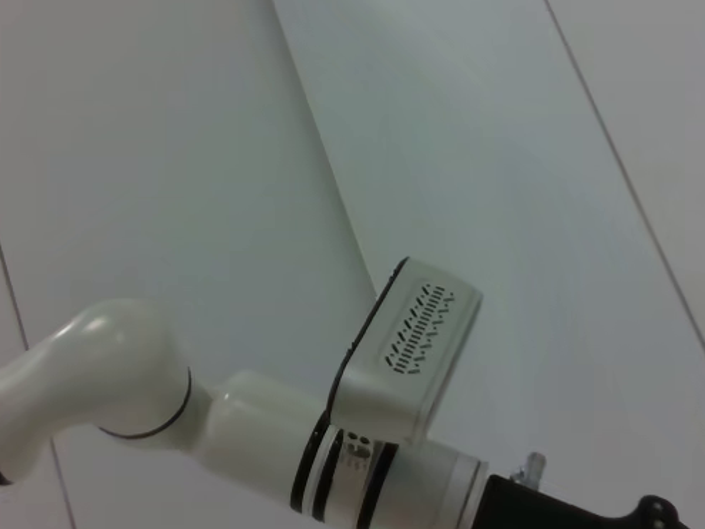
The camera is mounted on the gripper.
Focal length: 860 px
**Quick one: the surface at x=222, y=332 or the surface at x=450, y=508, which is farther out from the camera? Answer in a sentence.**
The surface at x=222, y=332 is the more distant one.

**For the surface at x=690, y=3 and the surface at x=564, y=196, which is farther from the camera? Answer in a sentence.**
The surface at x=564, y=196 is further away.

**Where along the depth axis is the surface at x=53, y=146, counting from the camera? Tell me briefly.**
0.833 m from the camera.

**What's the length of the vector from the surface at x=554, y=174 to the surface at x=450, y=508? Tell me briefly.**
Around 0.384 m.

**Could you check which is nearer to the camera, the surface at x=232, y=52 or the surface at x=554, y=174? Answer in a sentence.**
The closer one is the surface at x=554, y=174.

